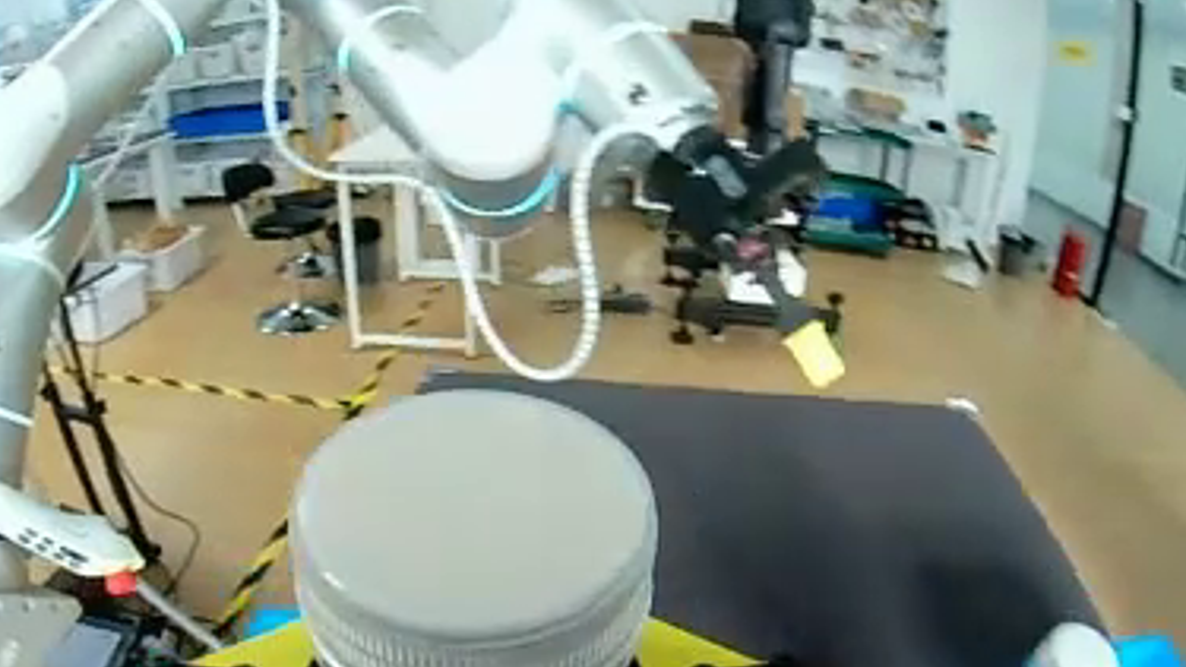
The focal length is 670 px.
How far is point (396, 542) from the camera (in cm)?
7.5
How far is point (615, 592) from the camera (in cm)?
7.2
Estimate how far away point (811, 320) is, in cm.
37.9
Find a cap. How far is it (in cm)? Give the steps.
Location: (472, 529)
Edges: (295, 567), (649, 567)
Span in pixels = 649 − 295 = 354 px
Actual span ≈ 4.1 cm
Distance from the camera = focal length × actual span / span in pixels = 670 × 4.1 / 354 = 7.8 cm
